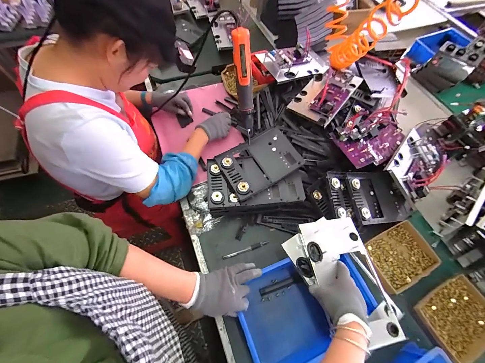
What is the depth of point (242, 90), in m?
0.552
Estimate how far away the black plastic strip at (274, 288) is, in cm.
58.1
